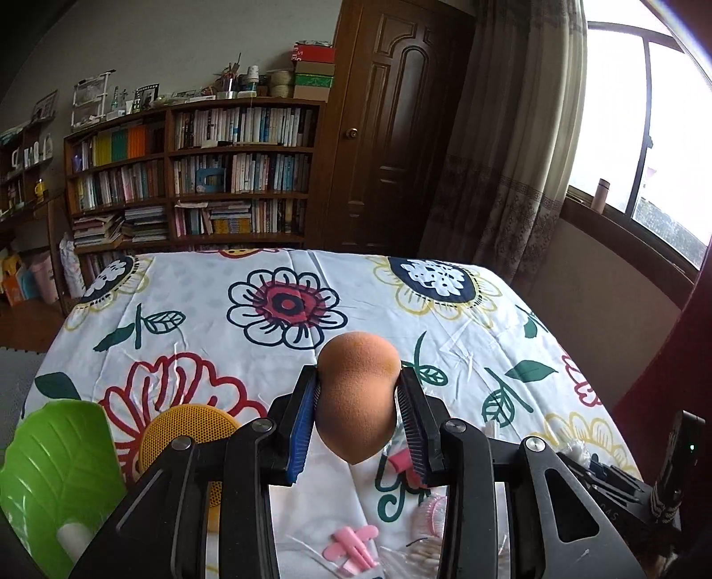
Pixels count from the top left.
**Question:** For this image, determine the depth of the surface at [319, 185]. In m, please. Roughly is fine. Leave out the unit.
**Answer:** 1.46

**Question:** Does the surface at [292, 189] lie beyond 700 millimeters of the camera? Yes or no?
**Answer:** yes

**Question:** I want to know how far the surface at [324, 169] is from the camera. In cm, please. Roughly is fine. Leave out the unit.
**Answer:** 146

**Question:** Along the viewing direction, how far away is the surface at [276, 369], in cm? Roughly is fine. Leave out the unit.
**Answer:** 25

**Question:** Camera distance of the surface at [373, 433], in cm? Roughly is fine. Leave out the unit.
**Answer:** 9

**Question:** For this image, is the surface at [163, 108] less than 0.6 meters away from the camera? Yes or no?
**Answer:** no

